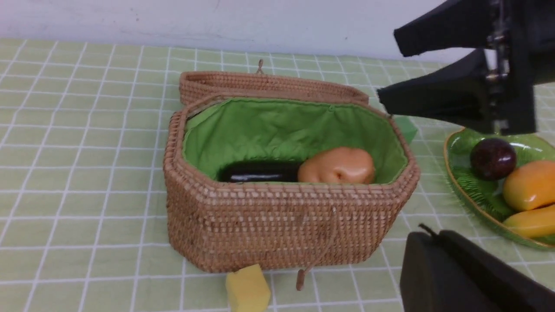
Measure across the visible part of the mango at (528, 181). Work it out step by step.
Real size: about 6.7 cm
Edges: (528, 163), (528, 210)
Apparent size = 210 - 163 = 47 px
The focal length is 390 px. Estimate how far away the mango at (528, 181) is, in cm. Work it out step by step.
Distance from the camera = focal length * real size / apparent size = 390 * 6.7 / 47 = 55.6 cm
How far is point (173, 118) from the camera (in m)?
0.427
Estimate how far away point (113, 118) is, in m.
0.591
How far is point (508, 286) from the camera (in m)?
0.084
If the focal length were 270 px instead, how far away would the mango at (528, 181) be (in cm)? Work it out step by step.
Distance from the camera = focal length * real size / apparent size = 270 * 6.7 / 47 = 38.5 cm
